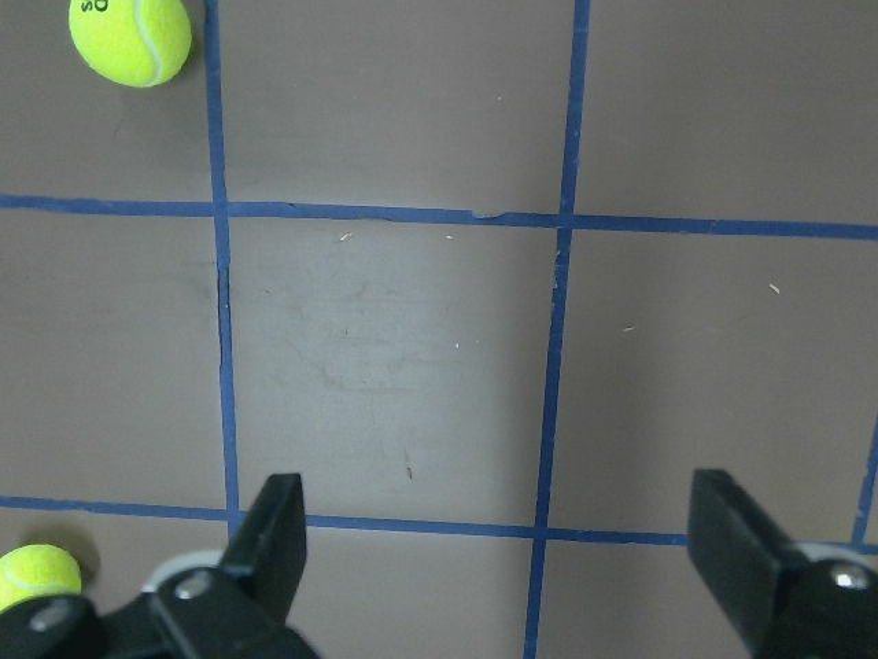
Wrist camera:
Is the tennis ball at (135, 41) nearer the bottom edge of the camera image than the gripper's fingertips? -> no
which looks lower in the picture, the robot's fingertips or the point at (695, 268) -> the robot's fingertips
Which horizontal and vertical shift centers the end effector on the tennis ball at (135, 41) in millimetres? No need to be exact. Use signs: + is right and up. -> -196, +155
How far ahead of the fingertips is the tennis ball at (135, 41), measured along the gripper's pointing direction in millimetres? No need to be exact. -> 237
